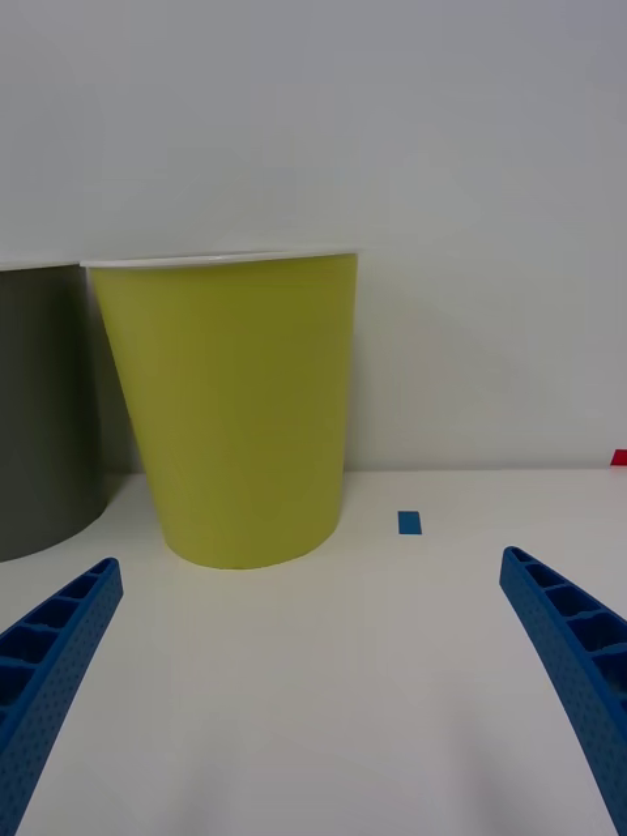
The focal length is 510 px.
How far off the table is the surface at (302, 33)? It's 15.8 inches up.
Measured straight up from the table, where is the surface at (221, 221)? It's 10.1 inches up.
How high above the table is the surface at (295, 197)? It's 10.8 inches up.
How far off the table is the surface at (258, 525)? Its height is 1.5 inches.
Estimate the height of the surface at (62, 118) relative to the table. Its height is 13.8 inches.
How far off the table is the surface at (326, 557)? Its height is 0.0 inches.
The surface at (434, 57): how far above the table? It's 14.8 inches up.
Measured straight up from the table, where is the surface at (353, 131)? It's 12.8 inches up.
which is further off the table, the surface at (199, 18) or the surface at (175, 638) It's the surface at (199, 18).
